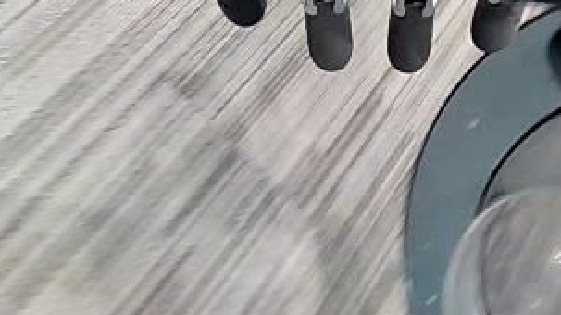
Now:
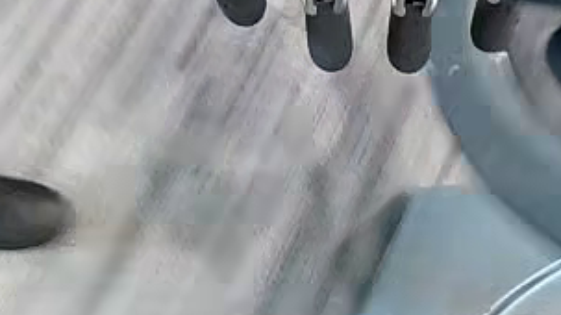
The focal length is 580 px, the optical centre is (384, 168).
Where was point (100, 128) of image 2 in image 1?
[71, 294]
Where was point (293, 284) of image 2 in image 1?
out of view
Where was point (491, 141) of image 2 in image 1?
out of view
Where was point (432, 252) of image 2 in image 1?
out of view
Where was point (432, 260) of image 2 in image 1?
out of view
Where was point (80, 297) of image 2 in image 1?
out of view
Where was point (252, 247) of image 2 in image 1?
out of view
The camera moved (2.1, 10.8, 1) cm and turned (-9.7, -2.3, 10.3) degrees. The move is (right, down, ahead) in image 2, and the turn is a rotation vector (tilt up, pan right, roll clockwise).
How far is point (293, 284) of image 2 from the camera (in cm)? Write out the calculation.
Same point in image 1: out of view, so can't triangulate
Estimated depth: about 67.5 cm
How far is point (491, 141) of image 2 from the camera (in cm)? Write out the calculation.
Same point in image 1: out of view, so can't triangulate
Estimated depth: about 52.6 cm
